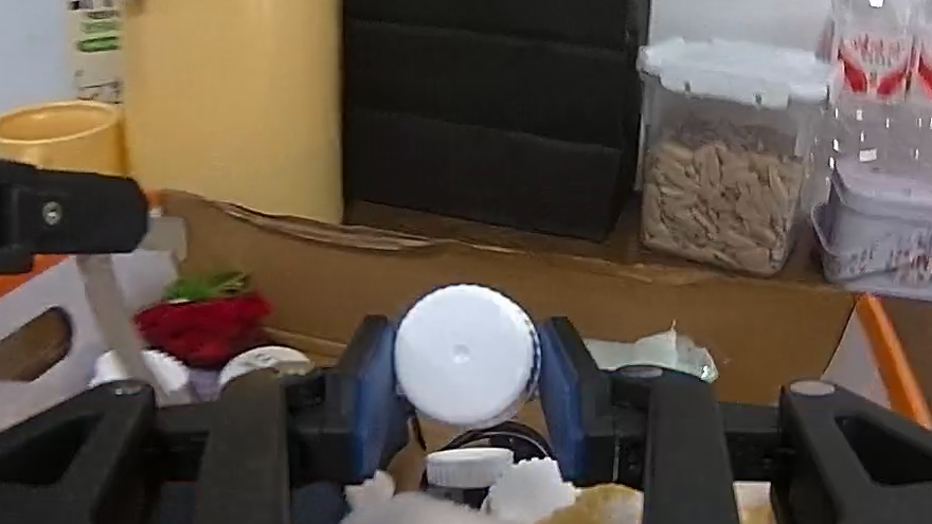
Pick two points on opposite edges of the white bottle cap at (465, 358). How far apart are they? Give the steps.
Real size ≈ 2.5 cm
Edge pixels: (465, 284), (465, 426)
Size in pixels = 426 - 284 = 142 px
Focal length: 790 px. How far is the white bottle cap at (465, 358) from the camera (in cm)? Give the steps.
Distance = focal length × real size / size in pixels = 790 × 2.5 / 142 = 13.9 cm
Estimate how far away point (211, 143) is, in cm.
43.5
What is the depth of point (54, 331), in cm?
29.4
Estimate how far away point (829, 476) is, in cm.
6.8
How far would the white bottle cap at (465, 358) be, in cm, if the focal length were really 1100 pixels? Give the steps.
Distance = focal length × real size / size in pixels = 1100 × 2.5 / 142 = 19.4 cm
